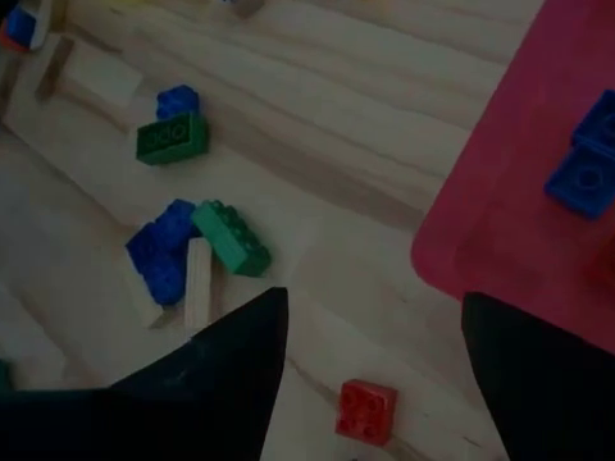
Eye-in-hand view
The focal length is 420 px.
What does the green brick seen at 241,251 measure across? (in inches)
approx. 1.2 inches
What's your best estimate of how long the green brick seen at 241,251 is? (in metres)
approx. 0.070 metres
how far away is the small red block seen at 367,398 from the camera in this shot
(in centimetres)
approx. 26.1 centimetres
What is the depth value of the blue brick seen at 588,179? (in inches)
approx. 9.2 inches
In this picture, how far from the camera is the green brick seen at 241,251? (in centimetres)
approx. 30.0 centimetres
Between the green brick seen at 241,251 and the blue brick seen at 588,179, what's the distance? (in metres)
approx. 0.226 metres
